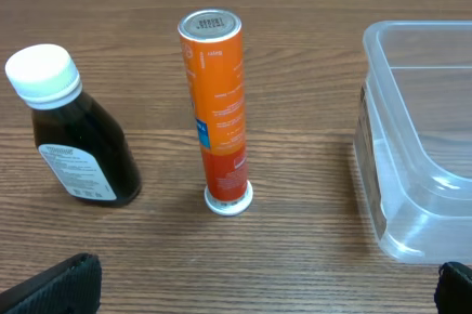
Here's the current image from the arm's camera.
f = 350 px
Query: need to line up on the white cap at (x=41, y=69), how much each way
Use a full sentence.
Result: Aligning the claw with the white cap at (x=41, y=69) in the gripper's frame takes 4.3 inches to the left and 1.3 inches up.
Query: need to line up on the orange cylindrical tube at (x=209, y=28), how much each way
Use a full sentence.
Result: Aligning the claw with the orange cylindrical tube at (x=209, y=28) in the gripper's frame takes 1.0 inches to the left and 2.1 inches up.
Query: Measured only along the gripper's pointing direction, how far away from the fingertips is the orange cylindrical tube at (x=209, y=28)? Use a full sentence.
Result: In the pointing direction, the distance still to close between the jaws and the orange cylindrical tube at (x=209, y=28) is 3.4 inches.
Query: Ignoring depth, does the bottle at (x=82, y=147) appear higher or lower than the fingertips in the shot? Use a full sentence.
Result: In the shot, the bottle at (x=82, y=147) appears higher than the fingertips.
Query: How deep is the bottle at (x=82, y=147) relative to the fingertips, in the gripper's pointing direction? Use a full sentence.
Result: Depth-wise, along the approach, the bottle at (x=82, y=147) lies in front of the fingers by 4.3 inches.
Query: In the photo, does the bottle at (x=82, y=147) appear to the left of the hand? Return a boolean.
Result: true
